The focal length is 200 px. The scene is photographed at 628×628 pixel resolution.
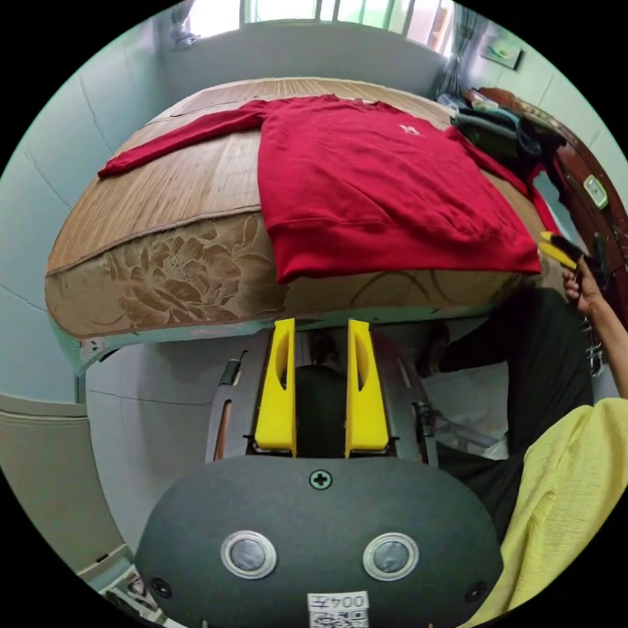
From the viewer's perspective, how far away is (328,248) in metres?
0.206

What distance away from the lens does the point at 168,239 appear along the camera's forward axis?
0.215 m

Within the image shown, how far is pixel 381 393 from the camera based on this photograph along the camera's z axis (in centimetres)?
7.5

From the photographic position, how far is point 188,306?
27.0cm

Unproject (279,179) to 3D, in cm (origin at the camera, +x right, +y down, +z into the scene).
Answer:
(-4.4, -17.1, 21.8)

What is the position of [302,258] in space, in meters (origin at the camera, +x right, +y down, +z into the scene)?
(-0.012, -0.057, 0.199)

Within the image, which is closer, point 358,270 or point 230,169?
point 358,270

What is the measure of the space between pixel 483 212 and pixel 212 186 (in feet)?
1.512

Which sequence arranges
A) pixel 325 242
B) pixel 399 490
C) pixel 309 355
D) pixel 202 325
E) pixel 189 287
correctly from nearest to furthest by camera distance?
1. pixel 399 490
2. pixel 325 242
3. pixel 189 287
4. pixel 202 325
5. pixel 309 355

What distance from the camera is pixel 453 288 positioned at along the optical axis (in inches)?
11.62

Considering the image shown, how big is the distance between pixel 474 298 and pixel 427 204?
22.8 cm

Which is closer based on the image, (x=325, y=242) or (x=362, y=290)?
(x=325, y=242)

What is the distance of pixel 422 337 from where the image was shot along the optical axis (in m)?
0.680

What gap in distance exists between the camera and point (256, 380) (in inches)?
3.15

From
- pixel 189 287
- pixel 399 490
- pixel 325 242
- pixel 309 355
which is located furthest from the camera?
pixel 309 355

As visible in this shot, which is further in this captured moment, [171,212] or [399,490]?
[171,212]

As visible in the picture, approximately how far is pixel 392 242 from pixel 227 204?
217 millimetres

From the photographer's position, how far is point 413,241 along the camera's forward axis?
22.3 cm

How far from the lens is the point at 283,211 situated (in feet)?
0.660

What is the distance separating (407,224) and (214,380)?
720 mm

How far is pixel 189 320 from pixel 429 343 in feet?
2.337

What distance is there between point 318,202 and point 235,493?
9.85 inches

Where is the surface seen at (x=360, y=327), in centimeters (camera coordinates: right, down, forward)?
(2.6, 0.8, 11.1)
